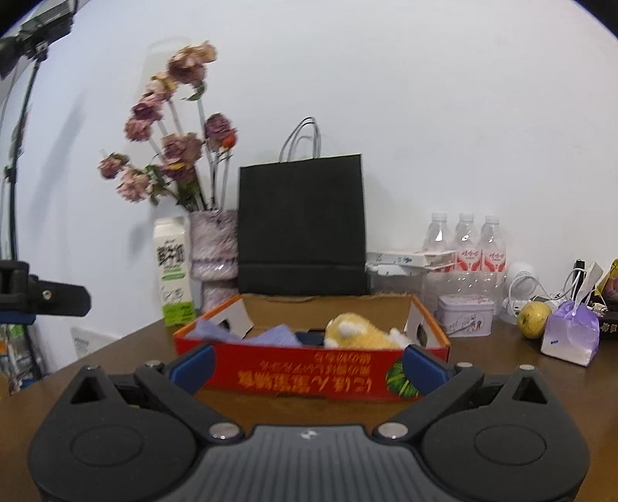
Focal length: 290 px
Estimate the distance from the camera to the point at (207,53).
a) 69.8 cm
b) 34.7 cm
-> b) 34.7 cm
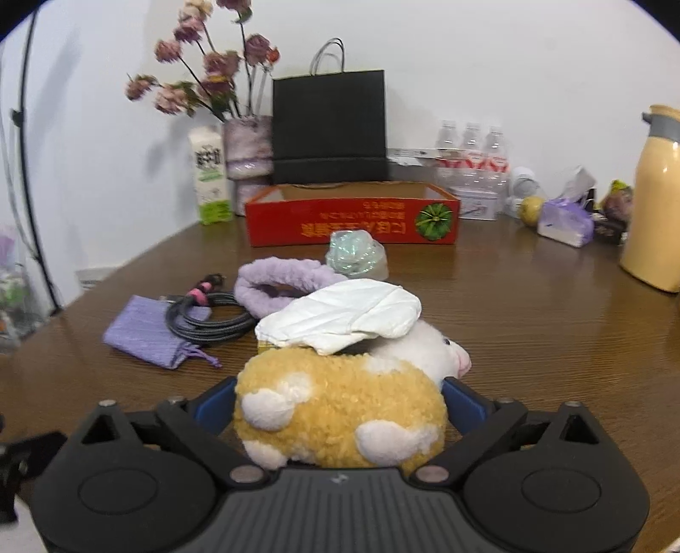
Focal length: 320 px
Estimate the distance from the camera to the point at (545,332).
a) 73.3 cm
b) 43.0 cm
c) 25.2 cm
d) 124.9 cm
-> c) 25.2 cm
